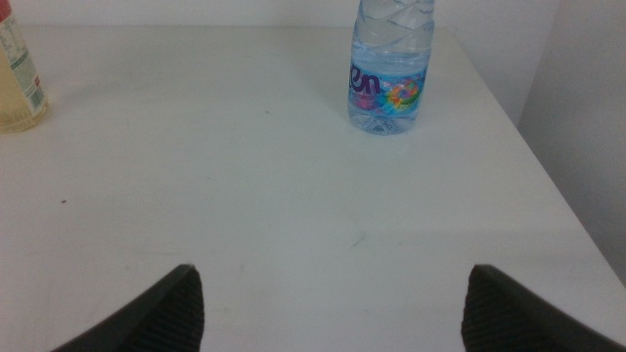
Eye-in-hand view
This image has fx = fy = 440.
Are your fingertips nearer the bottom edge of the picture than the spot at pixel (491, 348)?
No.
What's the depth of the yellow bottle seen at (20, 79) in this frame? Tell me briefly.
37.4 cm or so.
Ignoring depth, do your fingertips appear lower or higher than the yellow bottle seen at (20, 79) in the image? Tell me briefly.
In the image, the fingertips appear lower than the yellow bottle seen at (20, 79).
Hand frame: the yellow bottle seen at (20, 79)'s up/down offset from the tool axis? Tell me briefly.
Just 1.7 cm up.
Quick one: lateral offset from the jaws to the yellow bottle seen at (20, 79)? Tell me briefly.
Probably 25.5 cm to the left.
